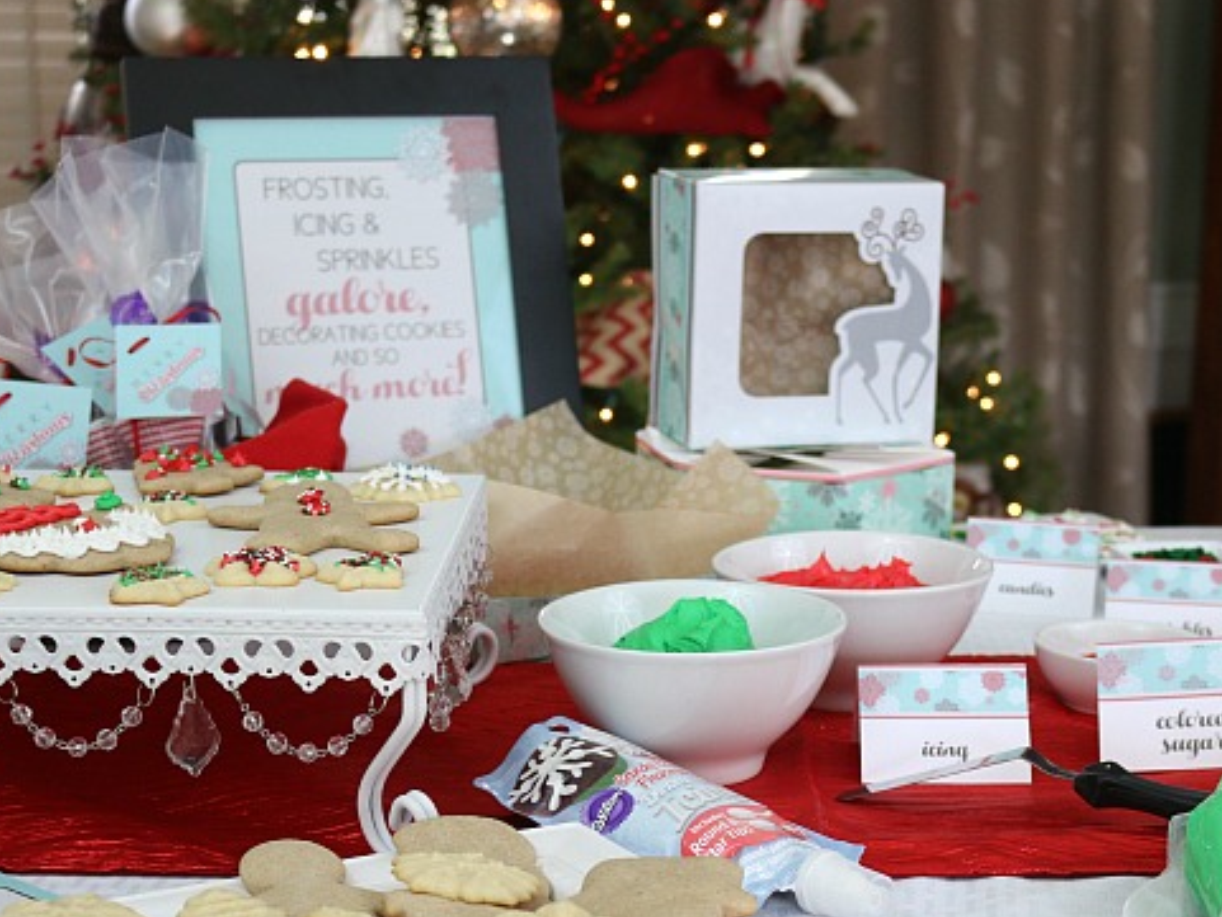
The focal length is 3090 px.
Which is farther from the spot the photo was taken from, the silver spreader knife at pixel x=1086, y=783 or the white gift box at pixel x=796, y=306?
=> white gift box
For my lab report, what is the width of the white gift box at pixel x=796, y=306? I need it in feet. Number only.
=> 0.6
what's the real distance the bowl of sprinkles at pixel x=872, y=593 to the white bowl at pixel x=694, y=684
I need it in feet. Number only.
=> 0.6
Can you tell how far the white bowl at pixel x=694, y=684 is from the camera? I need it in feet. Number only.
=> 5.3
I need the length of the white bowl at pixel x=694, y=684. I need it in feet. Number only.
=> 0.5
